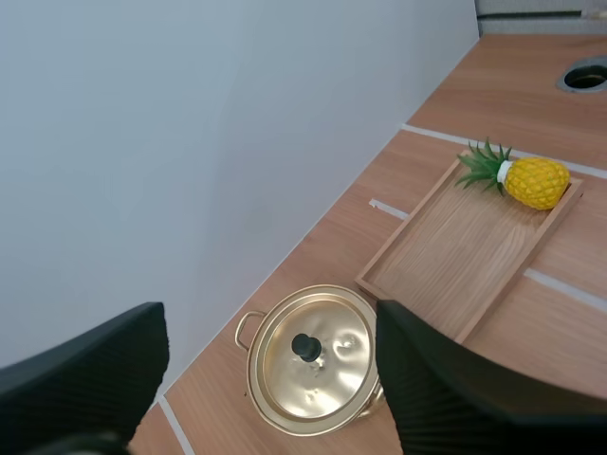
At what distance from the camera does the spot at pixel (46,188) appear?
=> It's about 0.365 metres away.
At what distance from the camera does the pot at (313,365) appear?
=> It's about 0.402 metres away.
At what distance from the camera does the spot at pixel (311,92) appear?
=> It's about 0.523 metres away.
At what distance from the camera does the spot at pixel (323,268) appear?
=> It's about 0.570 metres away.
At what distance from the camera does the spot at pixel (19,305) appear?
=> It's about 0.391 metres away.
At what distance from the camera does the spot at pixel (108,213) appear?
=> It's about 0.412 metres away.
